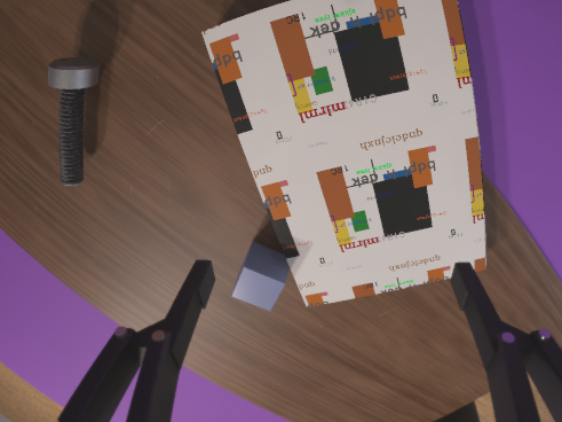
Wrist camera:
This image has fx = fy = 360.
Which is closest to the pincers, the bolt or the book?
the book
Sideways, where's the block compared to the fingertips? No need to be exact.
52mm left
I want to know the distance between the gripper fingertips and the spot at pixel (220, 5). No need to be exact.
177mm
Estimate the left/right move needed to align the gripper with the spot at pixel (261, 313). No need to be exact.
66mm left
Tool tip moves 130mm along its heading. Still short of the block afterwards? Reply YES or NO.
NO
